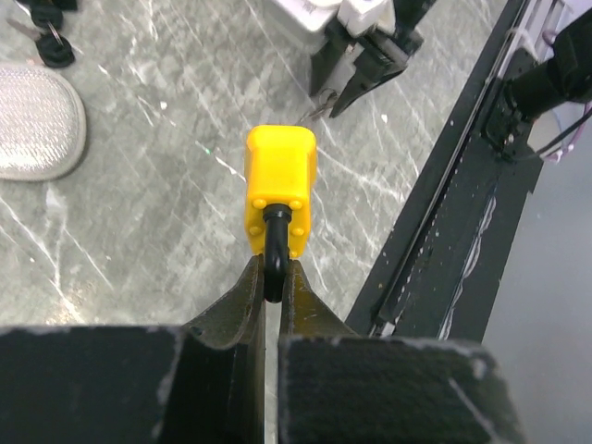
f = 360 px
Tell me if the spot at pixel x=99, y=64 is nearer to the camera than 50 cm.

Yes.

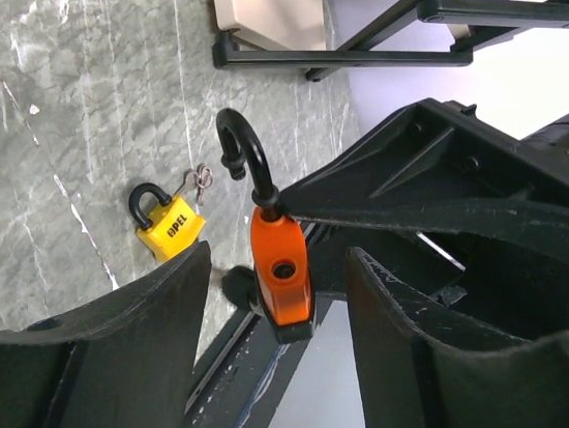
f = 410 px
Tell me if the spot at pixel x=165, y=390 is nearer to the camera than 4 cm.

No.

